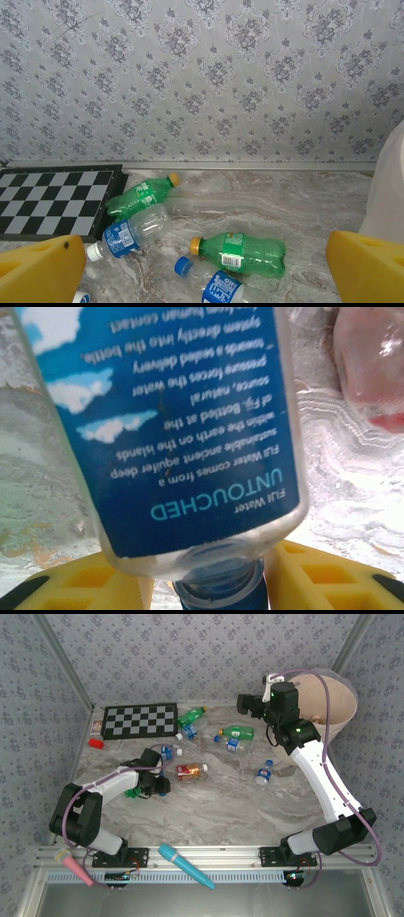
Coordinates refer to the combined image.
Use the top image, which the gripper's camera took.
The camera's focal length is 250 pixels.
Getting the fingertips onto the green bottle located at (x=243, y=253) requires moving 6.4 cm right, 24.3 cm down and 21.6 cm forward.
